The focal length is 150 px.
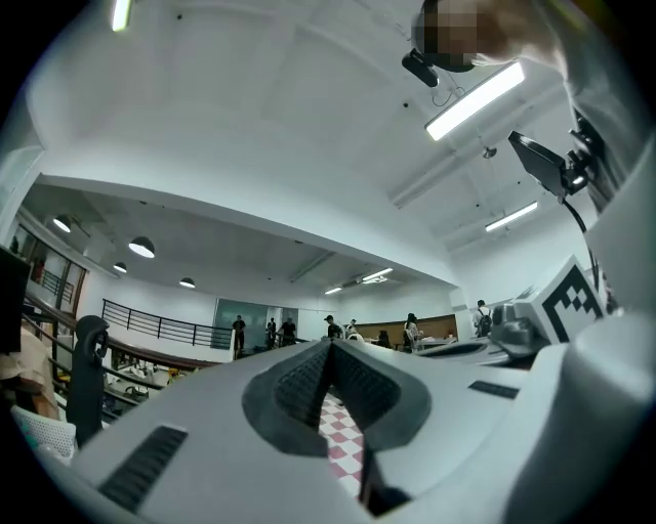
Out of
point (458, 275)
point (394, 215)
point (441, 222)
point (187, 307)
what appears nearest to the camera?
point (394, 215)

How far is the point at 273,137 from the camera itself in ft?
5.55

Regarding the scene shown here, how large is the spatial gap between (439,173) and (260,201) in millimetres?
2751

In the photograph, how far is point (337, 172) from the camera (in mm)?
2139

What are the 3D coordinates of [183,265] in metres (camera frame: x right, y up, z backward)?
(-5.519, -0.111, -4.653)

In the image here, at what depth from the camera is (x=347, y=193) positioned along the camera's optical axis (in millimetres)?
2082

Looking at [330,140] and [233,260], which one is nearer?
[330,140]

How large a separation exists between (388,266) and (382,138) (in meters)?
1.94

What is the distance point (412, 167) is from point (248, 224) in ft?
8.75

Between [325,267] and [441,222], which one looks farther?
[325,267]

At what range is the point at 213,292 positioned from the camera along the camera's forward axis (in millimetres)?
5095

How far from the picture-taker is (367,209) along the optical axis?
7.195 ft

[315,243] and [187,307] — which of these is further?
[187,307]

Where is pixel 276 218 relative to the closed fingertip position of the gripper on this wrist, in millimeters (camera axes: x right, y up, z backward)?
(-482, 460, -1236)

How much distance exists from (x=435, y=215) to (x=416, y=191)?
1.06 m

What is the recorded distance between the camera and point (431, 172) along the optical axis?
206.9 centimetres

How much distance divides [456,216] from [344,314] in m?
5.92

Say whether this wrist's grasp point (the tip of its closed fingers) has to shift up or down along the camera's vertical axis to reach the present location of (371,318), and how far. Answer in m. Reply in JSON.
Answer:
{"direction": "down", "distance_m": 2.266}

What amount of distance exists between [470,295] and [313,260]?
4.91 meters

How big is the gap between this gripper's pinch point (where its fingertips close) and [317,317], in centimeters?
701.5

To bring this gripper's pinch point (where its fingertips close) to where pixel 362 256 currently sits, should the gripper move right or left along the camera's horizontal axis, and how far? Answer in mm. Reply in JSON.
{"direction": "right", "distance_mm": 430}

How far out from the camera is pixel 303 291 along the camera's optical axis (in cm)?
690.5

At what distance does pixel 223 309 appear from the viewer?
18.354ft

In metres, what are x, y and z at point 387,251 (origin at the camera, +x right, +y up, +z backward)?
(0.846, 0.162, -2.093)

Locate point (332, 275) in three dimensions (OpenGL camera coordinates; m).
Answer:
(0.189, -0.544, -6.327)

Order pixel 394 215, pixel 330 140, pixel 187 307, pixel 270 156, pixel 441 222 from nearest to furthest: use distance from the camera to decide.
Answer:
pixel 270 156 < pixel 330 140 < pixel 394 215 < pixel 441 222 < pixel 187 307

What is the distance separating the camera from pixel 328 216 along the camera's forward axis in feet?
5.62
